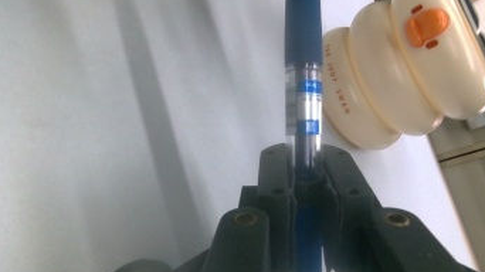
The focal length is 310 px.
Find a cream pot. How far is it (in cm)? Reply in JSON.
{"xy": [402, 74], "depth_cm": 18.6}
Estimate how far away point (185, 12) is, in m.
0.156
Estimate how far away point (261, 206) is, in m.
0.074
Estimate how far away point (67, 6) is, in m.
0.113
